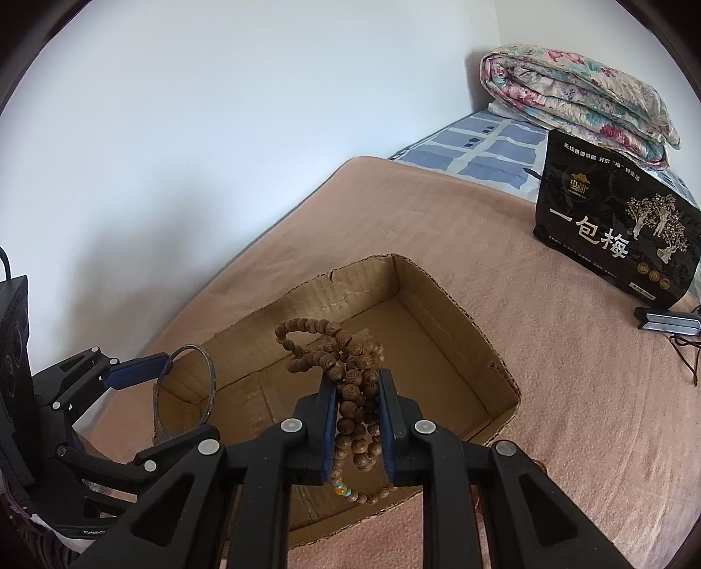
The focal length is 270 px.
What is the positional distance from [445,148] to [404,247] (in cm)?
39.0

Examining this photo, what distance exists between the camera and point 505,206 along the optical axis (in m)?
0.329

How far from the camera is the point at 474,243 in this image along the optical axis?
0.300m

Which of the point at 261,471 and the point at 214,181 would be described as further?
the point at 214,181

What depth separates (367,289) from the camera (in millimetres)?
250

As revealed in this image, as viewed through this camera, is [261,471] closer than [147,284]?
Yes

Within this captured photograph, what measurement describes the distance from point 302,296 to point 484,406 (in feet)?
0.581

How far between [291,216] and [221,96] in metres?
0.224

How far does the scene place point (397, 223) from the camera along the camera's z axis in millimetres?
345

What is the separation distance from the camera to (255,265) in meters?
0.354

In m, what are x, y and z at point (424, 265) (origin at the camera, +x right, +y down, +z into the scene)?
(0.079, -0.043, 0.294)

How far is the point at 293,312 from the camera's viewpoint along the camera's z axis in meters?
0.233

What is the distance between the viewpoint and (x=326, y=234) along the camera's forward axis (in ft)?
1.184

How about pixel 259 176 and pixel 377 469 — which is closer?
pixel 377 469

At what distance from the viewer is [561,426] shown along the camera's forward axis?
0.520 feet

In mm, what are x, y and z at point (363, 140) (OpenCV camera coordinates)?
(21, -327, 468)

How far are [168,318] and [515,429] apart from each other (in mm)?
455
